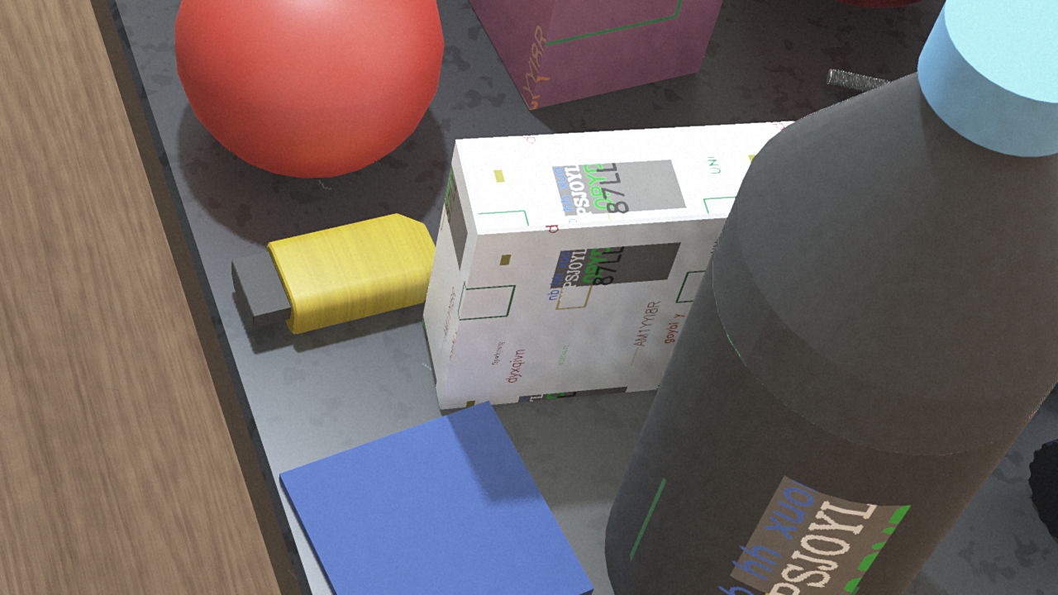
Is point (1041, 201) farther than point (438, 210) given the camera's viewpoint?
No

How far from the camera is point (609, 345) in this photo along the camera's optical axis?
1.408ft

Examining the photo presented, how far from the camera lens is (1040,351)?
0.307 m

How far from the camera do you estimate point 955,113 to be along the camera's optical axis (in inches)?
11.06

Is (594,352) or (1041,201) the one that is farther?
(594,352)

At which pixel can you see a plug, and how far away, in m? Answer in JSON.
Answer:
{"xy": [336, 274], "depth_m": 0.440}

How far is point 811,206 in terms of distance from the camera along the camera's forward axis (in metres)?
0.307

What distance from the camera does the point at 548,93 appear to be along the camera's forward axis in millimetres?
499

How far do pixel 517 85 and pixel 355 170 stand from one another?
0.066m

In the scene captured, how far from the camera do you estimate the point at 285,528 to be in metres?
0.414

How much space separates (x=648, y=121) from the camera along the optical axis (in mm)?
508

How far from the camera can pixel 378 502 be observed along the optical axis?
417 millimetres

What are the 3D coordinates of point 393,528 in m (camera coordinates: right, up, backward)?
(-0.032, -0.055, -0.413)

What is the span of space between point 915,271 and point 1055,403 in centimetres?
19.3

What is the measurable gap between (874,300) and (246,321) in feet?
0.644

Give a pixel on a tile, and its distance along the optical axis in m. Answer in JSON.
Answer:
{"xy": [434, 515], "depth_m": 0.417}

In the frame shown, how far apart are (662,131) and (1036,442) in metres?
0.141

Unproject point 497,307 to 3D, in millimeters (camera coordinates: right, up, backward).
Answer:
(-7, -2, -405)

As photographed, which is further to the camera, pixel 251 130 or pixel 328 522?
pixel 251 130
